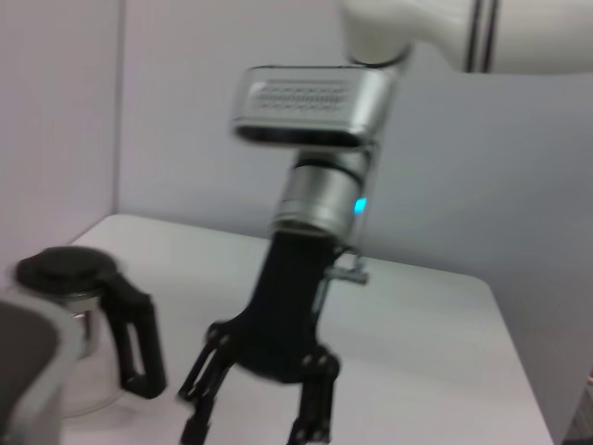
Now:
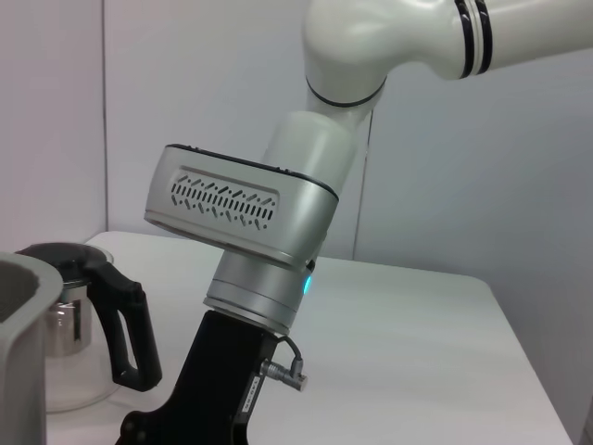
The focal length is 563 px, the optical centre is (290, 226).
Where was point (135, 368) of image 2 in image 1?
[143, 375]
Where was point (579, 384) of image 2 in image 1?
[573, 384]
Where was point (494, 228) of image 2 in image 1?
[501, 231]
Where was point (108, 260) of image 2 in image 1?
[119, 269]
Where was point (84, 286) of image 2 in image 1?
[96, 298]
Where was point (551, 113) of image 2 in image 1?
[568, 120]
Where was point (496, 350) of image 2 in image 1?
[495, 361]
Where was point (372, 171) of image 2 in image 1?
[382, 169]
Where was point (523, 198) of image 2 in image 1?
[533, 203]
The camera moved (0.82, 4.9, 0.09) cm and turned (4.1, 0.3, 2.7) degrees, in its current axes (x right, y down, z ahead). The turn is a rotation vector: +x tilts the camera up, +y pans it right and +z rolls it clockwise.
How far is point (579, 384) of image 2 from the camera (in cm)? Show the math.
Match in image 1: (573, 384)
Lens distortion: small
Without the rotation = (573, 384) rotated by (-4.1, -0.3, -2.7) degrees = (584, 414)
Shift in y = 414 − 384 = 30 px
Pixels from centre = 414 − 226 = 188 px
Depth = (focal length × move down − pixels from centre × move ahead) ÷ shift = (563 × 4.9 − 188 × 0.09) ÷ 30 = (2758.7 − 16.92) ÷ 30 = 2741.78 ÷ 30 = 91.4 cm
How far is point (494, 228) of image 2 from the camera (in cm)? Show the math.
Match in image 1: (501, 231)
Lens distortion: small
Without the rotation = (501, 231) rotated by (-4.1, -0.3, -2.7) degrees = (499, 261)
Shift in y = 261 − 228 = 33 px
Pixels from centre = 261 − 226 = 35 px
Depth = (focal length × move down − pixels from centre × move ahead) ÷ shift = (563 × 4.9 − 35 × 0.09) ÷ 33 = (2758.7 − 3.15) ÷ 33 = 2755.55 ÷ 33 = 83.5 cm
